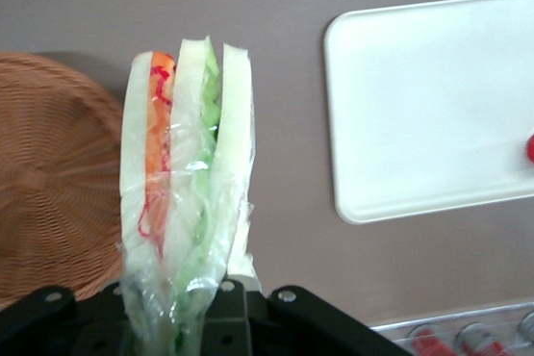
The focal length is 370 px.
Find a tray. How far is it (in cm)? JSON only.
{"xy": [434, 95], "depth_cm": 46.1}
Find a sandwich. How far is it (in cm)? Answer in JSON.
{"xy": [187, 183], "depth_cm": 12.1}
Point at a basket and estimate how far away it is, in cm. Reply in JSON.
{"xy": [21, 183], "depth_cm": 43.6}
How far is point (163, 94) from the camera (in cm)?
14.2
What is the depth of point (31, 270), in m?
0.451
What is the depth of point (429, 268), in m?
0.518
